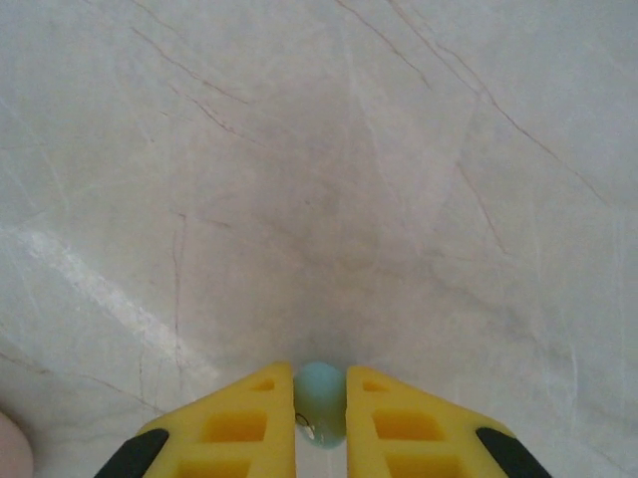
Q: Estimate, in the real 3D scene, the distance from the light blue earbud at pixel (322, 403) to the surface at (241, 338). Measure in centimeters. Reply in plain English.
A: Somewhere around 2.9 centimeters.
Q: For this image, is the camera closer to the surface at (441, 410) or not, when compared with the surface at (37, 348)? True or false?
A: true
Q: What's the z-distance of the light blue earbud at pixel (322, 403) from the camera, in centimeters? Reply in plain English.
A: About 8.7 centimeters from the camera.
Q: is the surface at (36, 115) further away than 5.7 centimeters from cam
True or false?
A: true
